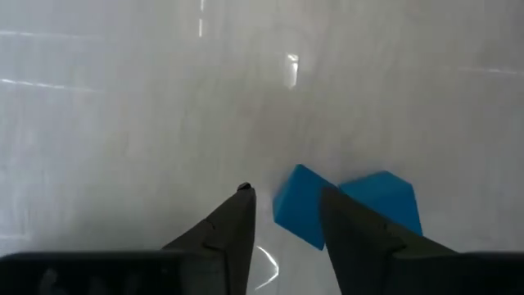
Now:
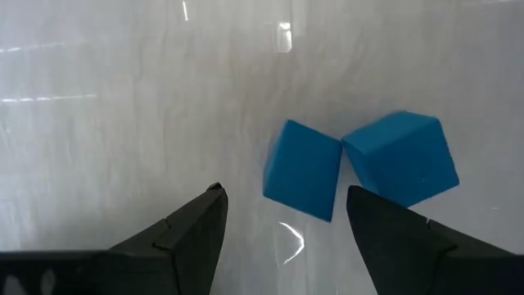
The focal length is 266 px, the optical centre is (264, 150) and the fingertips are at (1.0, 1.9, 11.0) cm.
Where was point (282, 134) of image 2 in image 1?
[293, 174]
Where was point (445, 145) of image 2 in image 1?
[416, 210]
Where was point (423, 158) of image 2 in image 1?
[397, 215]
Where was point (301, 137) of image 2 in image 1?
[308, 179]
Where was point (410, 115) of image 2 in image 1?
[391, 177]
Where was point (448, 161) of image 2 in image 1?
[417, 226]
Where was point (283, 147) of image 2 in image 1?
[293, 184]
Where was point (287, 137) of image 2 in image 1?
[297, 177]
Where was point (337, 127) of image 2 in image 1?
[335, 176]
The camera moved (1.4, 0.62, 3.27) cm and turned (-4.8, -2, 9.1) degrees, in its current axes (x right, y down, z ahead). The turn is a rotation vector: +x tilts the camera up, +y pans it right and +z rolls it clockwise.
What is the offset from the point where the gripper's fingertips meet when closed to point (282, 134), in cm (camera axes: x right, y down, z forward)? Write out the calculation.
Match in image 1: (293, 174)
Lens distortion: small
Corrected for the turn = (293, 174) rotated by (4.8, 2, -9.1) degrees = (304, 146)
Disparity in x = 304 - 282 = 22 px
Pixels from centre = 304 - 264 = 40 px
Depth = (focal length * move right - pixels from centre * move ahead) / disparity = (266 * 1.4 - 40 * 3.27) / 22 = (372.4 - 130.8) / 22 = 241.6 / 22 = 11.0 cm
Right of the camera = (x - centre x) * depth / focal length = (282 - 264) * 11.0 / 266 = 0.7 cm
Down from the camera = (y - centre y) * depth / focal length = (134 - 150) * 11.0 / 266 = -0.7 cm
Offset = (right, down, depth) - fingertips = (0.7, -0.7, 11.0) - (1.0, 1.9, 11.0) = (-0.3, -2.6, 0.0) cm
Would the fingertips close on that exact spot? no
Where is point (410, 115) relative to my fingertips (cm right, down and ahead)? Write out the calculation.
Match in image 1: (391, 177)
Lens distortion: small
Corrected for the turn = (391, 177) rotated by (4.8, 2, -9.1) degrees = (403, 134)
Disparity in y = 134 - 115 = 19 px
Pixels from centre = 134 - 150 = -16 px
Depth = (focal length * move down - pixels from centre * move ahead) / disparity = (266 * 0.62 - (-16) * 3.27) / 19 = (164.92 - (-52.32)) / 19 = 217.24 / 19 = 11.4 cm
Right of the camera = (x - centre x) * depth / focal length = (410 - 264) * 11.4 / 266 = 6.3 cm
Down from the camera = (y - centre y) * depth / focal length = (115 - 150) * 11.4 / 266 = -1.5 cm
Offset = (right, down, depth) - fingertips = (6.3, -1.5, 11.4) - (1.0, 1.9, 11.0) = (5.3, -3.4, 0.4) cm
Would the fingertips close on that exact spot? no
